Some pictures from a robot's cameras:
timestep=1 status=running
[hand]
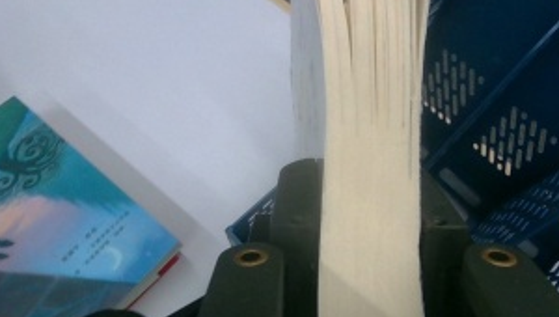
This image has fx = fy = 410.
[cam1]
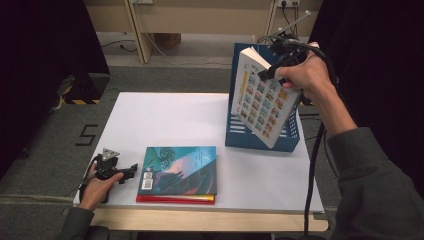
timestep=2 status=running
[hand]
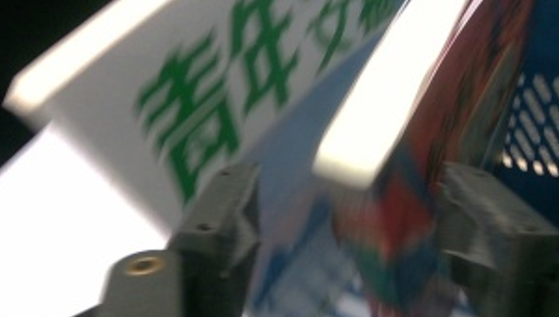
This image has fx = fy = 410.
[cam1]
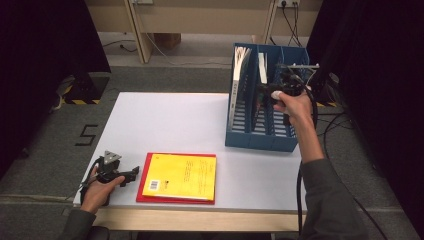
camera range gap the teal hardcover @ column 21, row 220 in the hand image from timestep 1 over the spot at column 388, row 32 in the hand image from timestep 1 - 30.8 centimetres
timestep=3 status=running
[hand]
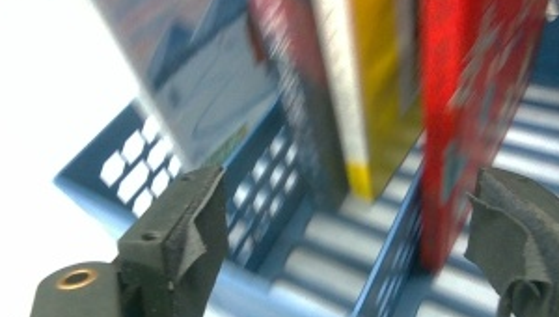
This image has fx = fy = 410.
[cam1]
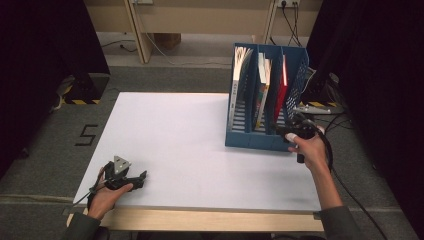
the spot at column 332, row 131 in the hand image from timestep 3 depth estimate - 21.5 centimetres
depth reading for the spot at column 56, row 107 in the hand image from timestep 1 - 48.9 centimetres
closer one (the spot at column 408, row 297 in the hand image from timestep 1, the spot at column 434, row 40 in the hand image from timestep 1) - the spot at column 408, row 297 in the hand image from timestep 1
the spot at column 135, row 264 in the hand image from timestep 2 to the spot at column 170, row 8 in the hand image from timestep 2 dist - 9.3 centimetres
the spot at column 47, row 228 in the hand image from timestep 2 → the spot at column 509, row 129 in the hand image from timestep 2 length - 48.5 centimetres
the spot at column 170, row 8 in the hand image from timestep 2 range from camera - 13.4 centimetres
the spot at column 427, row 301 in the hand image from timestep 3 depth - 21.4 centimetres
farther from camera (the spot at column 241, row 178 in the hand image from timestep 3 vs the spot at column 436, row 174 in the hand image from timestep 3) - the spot at column 241, row 178 in the hand image from timestep 3
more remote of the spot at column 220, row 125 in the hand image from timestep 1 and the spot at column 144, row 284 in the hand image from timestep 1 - the spot at column 220, row 125 in the hand image from timestep 1
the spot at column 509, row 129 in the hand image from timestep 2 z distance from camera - 26.8 centimetres
